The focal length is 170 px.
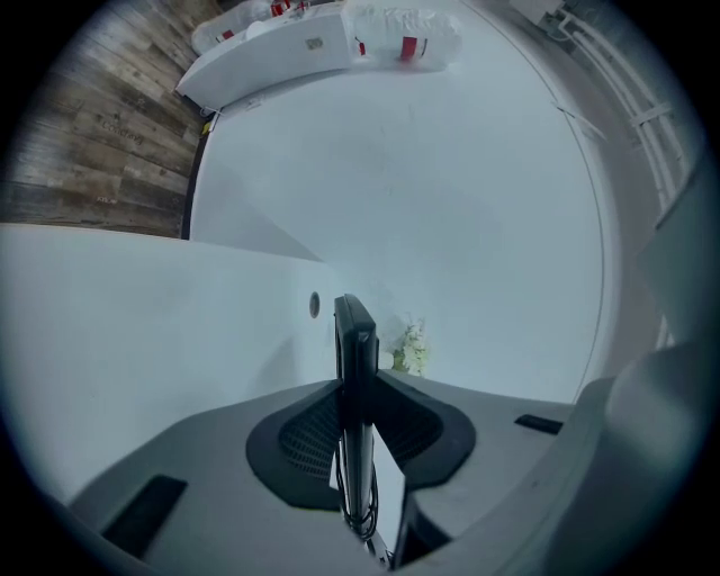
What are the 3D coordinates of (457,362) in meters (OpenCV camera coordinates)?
(0.346, 0.267, 0.532)

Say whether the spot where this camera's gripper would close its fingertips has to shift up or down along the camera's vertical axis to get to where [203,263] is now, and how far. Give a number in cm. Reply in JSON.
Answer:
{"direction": "up", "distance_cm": 7.8}

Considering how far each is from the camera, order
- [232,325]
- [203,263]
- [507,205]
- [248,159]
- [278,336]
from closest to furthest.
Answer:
[203,263] → [232,325] → [278,336] → [507,205] → [248,159]

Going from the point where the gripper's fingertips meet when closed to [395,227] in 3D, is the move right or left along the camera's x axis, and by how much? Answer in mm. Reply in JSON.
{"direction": "right", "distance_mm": 102}

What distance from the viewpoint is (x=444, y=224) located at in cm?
50.1

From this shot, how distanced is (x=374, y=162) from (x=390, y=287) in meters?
0.43

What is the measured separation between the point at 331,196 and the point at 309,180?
108mm

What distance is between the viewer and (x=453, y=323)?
524mm

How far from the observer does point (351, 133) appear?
503 mm

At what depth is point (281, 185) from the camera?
1.765ft

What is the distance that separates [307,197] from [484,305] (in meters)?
0.72

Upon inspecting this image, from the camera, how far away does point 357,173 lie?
1.685 feet

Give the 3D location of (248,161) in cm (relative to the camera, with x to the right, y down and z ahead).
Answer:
(-48.0, -54.2, 54.4)

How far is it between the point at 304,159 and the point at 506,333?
99.8 cm

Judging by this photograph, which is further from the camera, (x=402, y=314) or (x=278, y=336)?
(x=402, y=314)

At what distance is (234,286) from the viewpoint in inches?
7.06

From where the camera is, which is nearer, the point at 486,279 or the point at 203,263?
the point at 203,263

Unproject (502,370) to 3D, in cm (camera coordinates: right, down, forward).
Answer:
(56.5, 33.0, 52.3)

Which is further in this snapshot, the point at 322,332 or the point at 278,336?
the point at 322,332

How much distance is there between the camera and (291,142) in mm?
524

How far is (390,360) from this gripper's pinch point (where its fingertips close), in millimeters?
391

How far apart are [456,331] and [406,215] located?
1.380ft

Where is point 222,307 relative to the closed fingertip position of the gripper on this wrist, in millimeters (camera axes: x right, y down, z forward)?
(-163, -32, 49)

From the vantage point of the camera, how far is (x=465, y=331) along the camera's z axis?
1.714 feet

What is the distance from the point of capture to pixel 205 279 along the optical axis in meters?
0.14

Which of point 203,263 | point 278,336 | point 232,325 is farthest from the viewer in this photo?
point 278,336

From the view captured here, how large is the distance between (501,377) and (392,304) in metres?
0.56
